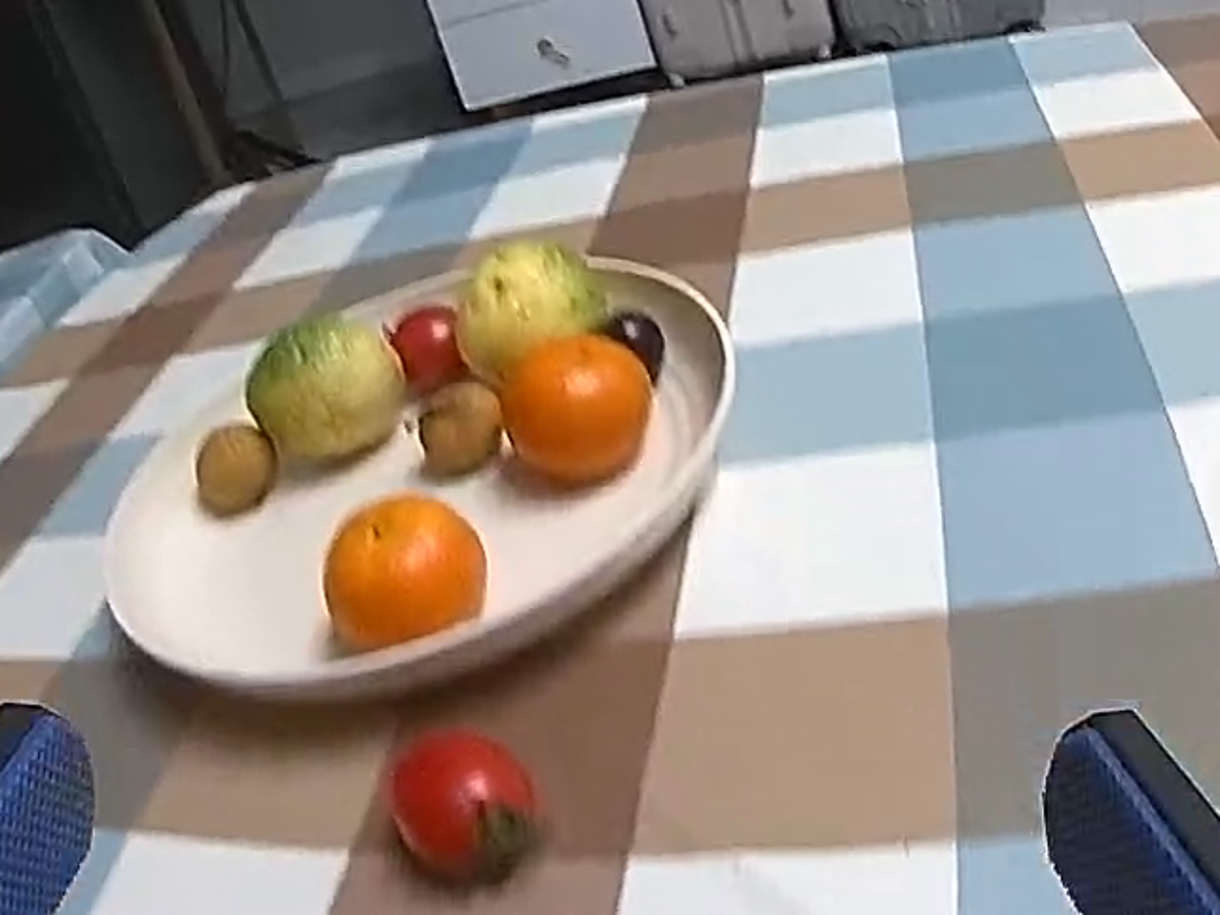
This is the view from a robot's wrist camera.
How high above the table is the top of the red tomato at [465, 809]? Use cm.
2.4 cm
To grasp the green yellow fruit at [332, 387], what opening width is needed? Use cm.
4.9 cm
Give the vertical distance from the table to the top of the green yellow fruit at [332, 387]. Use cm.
4.8 cm
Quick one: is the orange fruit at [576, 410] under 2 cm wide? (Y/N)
N
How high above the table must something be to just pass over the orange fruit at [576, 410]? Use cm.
4.0 cm
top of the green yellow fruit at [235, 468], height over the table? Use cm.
2.8 cm
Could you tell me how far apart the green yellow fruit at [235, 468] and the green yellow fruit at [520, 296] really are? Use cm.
10.8 cm
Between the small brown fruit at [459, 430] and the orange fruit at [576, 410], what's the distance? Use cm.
4.6 cm
